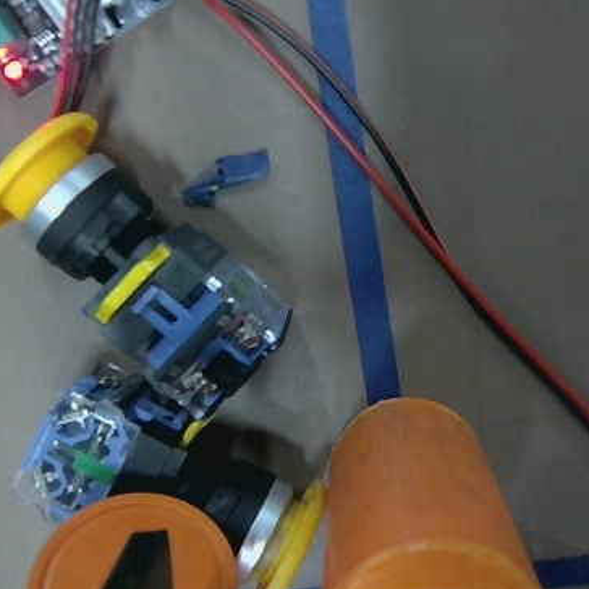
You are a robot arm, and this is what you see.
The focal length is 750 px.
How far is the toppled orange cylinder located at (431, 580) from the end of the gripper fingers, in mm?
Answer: 21 mm
